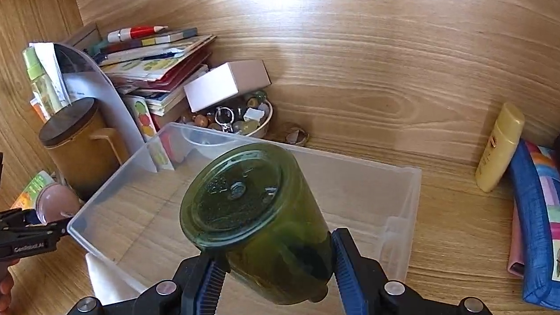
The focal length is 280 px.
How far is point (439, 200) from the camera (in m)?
0.26
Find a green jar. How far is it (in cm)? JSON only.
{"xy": [251, 209], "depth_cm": 8.8}
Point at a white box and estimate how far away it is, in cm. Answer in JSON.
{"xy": [233, 78], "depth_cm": 26.2}
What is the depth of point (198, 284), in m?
0.08
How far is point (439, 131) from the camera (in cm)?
28.2
